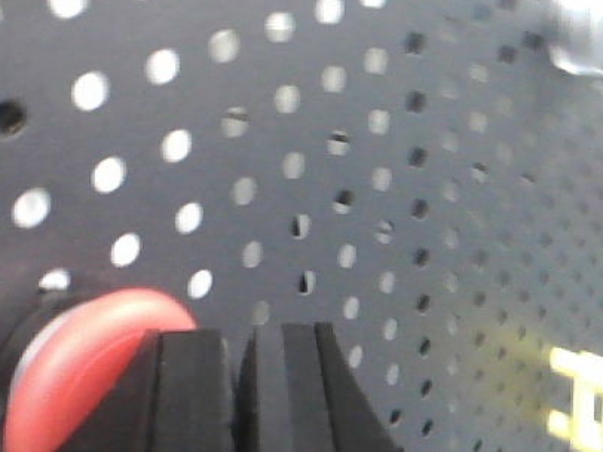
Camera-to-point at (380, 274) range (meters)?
About 0.200 m.

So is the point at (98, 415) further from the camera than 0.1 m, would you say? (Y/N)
N.

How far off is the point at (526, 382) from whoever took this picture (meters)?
About 0.296 m.

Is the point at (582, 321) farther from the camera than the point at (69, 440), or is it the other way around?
The point at (582, 321).

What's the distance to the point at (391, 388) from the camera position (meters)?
About 0.219 m.

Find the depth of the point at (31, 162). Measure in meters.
About 0.119 m.

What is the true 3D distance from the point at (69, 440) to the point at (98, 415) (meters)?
About 0.006 m.

